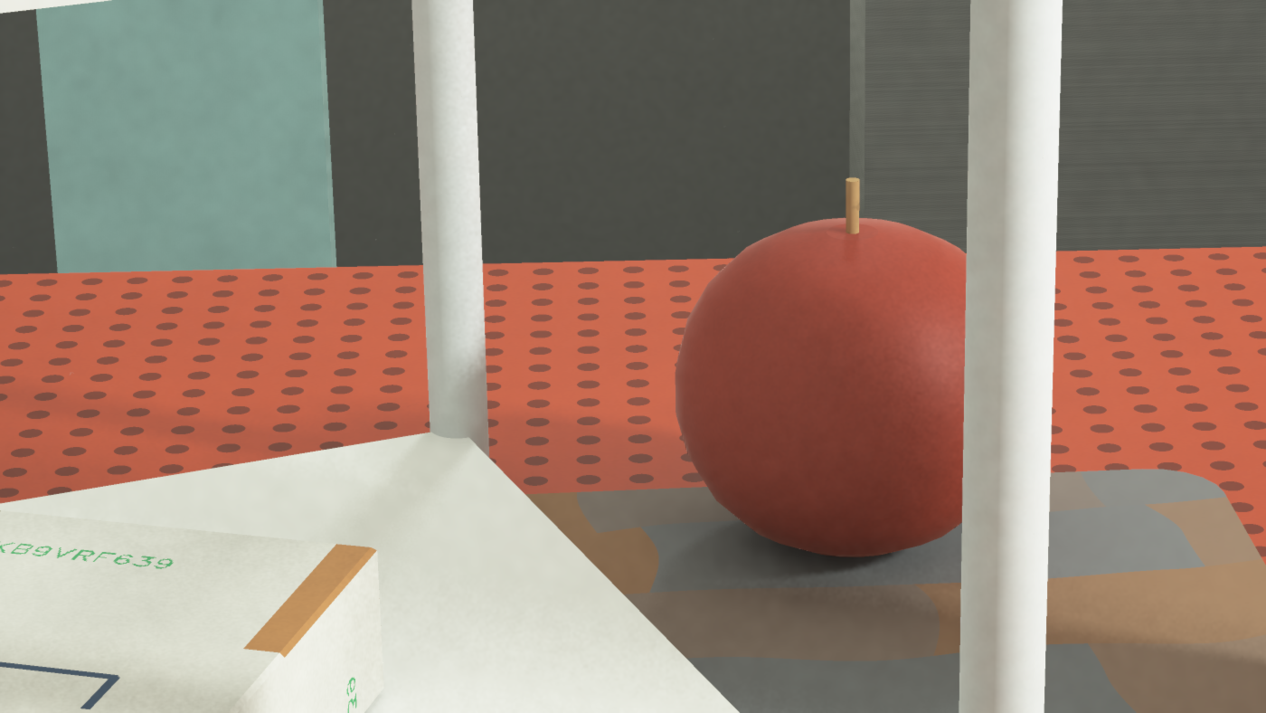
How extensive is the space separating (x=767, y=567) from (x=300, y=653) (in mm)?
134

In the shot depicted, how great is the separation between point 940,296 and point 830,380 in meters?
0.027

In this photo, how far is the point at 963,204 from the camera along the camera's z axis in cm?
325.1

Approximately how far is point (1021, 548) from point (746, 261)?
0.611ft

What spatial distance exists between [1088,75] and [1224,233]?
0.683ft

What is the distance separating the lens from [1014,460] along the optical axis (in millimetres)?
456

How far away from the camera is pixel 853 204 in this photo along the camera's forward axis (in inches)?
25.02

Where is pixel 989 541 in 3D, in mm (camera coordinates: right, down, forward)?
(48, 25, 461)

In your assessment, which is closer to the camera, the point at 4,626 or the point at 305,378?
the point at 4,626

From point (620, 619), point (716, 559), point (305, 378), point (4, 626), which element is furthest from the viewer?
point (305, 378)

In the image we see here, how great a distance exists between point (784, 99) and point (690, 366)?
324.7 centimetres

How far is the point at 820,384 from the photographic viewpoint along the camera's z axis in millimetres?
617

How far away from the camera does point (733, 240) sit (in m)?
3.412

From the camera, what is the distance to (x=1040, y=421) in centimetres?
45.6

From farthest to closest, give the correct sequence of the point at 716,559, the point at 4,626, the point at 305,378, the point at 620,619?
1. the point at 305,378
2. the point at 716,559
3. the point at 620,619
4. the point at 4,626

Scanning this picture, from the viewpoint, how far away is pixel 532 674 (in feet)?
1.916

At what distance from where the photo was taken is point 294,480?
2.185 ft

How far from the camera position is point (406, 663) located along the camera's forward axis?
589mm

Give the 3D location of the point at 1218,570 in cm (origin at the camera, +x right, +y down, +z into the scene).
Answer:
(11.0, 4.0, 64.2)

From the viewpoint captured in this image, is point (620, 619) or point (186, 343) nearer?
point (620, 619)

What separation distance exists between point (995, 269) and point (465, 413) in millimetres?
251

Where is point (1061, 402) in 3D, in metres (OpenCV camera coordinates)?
(0.091, 0.010, 0.726)

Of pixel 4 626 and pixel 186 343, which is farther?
pixel 186 343
